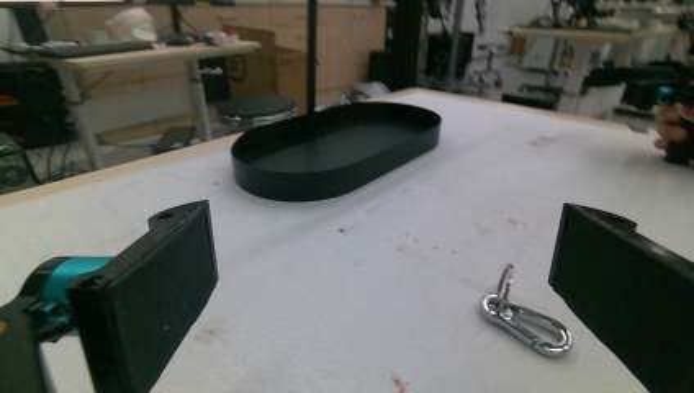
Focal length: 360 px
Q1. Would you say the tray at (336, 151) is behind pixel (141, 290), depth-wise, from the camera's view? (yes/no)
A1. yes

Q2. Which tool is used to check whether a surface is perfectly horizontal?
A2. A spirit level.

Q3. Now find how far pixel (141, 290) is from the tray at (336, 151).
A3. 404mm

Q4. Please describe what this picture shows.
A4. The picture shows a white tabletop holding a black oval tray and a silver carabiner, viewed between two black gripper fingers, with a blurred workspace in the background.

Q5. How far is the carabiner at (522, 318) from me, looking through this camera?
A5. 205mm

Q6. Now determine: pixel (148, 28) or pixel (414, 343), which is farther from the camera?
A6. pixel (148, 28)

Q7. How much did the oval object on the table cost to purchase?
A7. The price of that object cannot be determined from the photo.

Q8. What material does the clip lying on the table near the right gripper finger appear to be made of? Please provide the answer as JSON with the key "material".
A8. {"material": "metal"}

